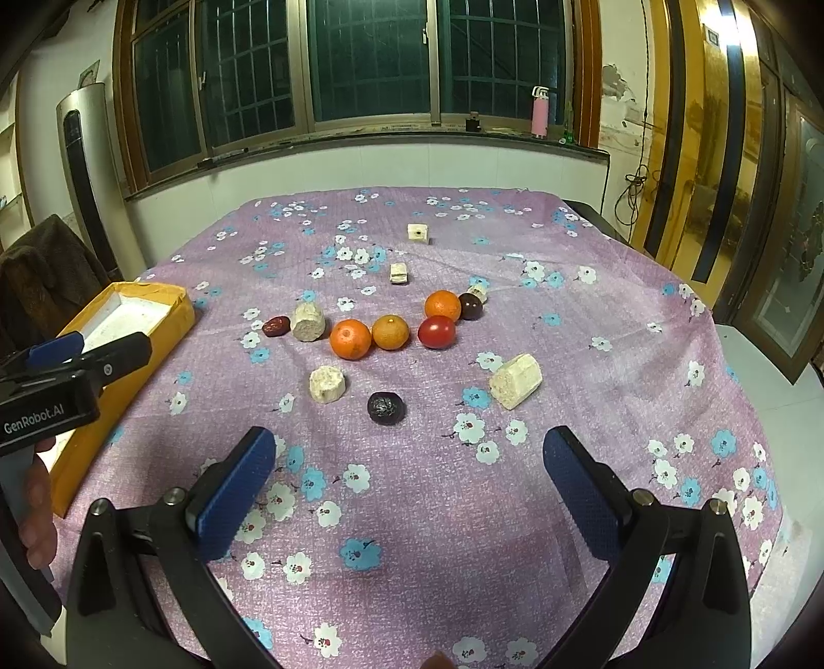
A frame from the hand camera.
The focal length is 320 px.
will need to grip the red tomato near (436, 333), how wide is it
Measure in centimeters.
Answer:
3.1 cm
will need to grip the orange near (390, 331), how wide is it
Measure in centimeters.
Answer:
3.1 cm
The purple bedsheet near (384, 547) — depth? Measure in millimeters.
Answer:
146 mm
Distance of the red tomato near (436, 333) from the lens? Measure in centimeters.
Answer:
25.8 cm
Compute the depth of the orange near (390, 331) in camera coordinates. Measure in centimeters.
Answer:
25.8 cm
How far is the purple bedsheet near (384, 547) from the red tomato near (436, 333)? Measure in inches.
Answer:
6.6 in
